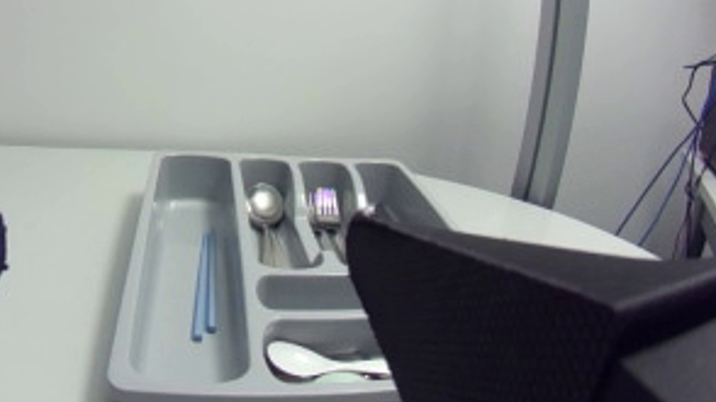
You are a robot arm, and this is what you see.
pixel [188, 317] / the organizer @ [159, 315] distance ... 2.2cm.
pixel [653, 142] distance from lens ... 118.3cm.
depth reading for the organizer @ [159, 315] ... 40.1cm.
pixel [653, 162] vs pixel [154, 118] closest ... Pixel [154, 118].
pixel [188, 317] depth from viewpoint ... 40.7cm.
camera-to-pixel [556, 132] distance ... 72.4cm.
